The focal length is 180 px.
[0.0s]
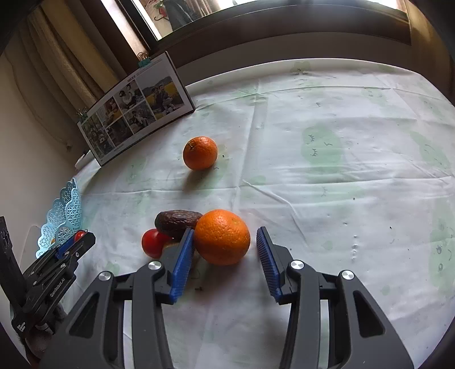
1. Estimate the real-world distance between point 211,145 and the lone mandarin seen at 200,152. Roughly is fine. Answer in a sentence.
distance from point 211,145 to the lone mandarin seen at 200,152 is roughly 15 mm
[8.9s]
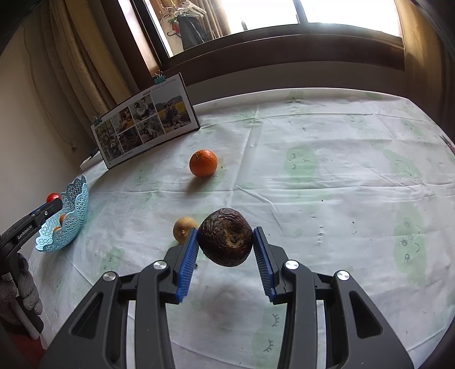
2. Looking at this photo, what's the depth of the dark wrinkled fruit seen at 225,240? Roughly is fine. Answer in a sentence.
In camera coordinates, the dark wrinkled fruit seen at 225,240 has a depth of 105 mm.
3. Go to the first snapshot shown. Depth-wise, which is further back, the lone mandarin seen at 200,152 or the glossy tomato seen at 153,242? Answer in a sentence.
Seen from the camera, of the lone mandarin seen at 200,152 and the glossy tomato seen at 153,242 the further one is the lone mandarin.
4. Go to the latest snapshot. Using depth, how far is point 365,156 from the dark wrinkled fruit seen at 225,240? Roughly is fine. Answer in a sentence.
The distance of point 365,156 from the dark wrinkled fruit seen at 225,240 is about 206 mm.
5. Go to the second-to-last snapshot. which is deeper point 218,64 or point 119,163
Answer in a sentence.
For point 218,64 versus point 119,163, the deeper object is point 218,64.
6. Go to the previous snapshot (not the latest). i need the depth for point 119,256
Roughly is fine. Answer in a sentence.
The camera's distance to point 119,256 comes out to 166 mm.
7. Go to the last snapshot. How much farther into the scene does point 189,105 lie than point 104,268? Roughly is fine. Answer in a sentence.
The difference in camera distance, point 189,105 minus point 104,268, is 177 mm.
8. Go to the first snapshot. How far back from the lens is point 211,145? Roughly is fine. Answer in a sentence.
From the lens, point 211,145 is about 181 mm away.
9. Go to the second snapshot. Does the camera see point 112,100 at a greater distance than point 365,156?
yes
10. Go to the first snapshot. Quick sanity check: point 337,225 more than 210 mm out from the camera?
no
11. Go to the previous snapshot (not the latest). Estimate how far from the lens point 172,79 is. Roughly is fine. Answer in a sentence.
The depth of point 172,79 is 279 mm.
